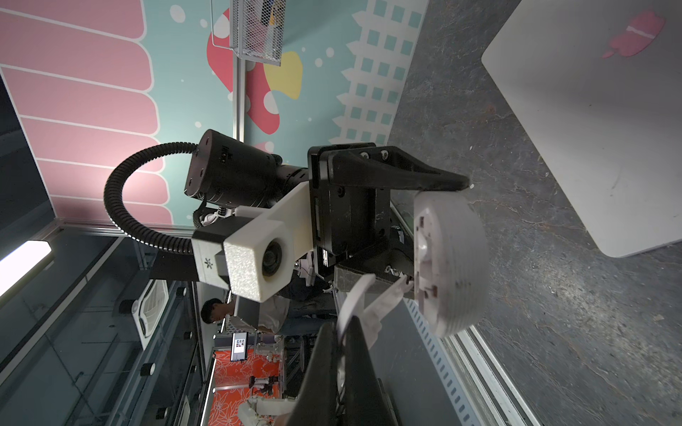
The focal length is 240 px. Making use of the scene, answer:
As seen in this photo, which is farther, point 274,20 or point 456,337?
point 274,20

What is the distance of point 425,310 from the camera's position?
10.6cm

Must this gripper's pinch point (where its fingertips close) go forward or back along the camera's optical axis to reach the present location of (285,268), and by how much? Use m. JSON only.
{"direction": "forward", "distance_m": 0.042}

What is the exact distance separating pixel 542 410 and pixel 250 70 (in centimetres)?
77.8

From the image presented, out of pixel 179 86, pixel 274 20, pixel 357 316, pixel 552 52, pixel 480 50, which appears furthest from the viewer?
pixel 179 86

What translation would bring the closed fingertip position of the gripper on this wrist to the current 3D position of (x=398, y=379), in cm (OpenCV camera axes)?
(14.2, 31.6, 44.6)

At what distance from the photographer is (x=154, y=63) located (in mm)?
575

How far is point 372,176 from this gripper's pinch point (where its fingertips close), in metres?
0.09

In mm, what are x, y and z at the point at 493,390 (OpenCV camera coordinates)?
(213, 231, 321)

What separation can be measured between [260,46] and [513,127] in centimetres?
48.3

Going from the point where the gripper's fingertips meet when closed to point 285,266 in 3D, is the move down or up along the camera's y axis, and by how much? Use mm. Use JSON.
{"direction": "up", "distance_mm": 19}

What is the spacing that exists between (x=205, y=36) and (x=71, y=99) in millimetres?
364

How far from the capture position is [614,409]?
21.1 centimetres

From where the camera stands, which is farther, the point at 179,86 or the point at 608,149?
the point at 179,86

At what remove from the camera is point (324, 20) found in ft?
1.92

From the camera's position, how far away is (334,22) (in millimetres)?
591

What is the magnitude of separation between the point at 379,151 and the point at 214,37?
610 mm

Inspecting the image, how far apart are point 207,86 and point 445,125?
58.0 cm

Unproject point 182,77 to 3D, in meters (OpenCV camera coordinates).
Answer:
(-0.382, -0.300, 0.596)

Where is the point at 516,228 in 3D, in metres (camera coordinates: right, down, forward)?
(0.233, 0.027, 0.306)

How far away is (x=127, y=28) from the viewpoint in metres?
0.54

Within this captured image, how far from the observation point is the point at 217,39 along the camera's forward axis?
57.1cm

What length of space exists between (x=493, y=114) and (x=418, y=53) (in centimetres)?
30.4

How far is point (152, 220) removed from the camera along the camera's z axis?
0.77m

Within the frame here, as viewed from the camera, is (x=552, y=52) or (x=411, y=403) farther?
(x=411, y=403)

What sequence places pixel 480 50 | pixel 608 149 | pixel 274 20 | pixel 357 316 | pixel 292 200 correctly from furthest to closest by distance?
pixel 274 20
pixel 480 50
pixel 608 149
pixel 292 200
pixel 357 316

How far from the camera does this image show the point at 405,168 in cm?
17.4
